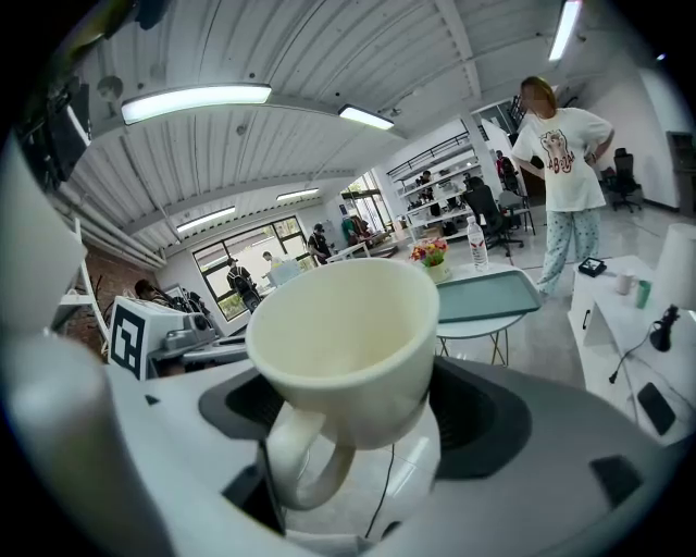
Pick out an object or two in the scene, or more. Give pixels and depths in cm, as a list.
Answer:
- cream mug (343, 327): 10.5 cm

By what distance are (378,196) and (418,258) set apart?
5171mm

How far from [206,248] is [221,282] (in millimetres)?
997

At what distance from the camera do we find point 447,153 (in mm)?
2566

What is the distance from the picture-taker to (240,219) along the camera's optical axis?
396.5cm

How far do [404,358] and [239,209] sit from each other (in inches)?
188.26

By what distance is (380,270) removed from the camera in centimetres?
9.3

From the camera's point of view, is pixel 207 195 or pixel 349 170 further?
pixel 349 170

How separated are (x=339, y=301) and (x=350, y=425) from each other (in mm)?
66

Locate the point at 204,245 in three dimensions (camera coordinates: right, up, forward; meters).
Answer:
(-3.883, 0.864, 3.438)

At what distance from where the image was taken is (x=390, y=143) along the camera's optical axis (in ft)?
10.943

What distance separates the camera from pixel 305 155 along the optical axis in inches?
106.33

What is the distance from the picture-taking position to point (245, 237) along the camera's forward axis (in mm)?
4137

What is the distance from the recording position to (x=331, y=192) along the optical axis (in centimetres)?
497.9

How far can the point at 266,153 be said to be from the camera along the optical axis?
2.166m

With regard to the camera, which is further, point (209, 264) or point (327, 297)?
point (209, 264)

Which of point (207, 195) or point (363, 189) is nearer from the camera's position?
point (207, 195)

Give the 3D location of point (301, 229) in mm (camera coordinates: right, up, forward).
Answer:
(-1600, 1551, 4954)
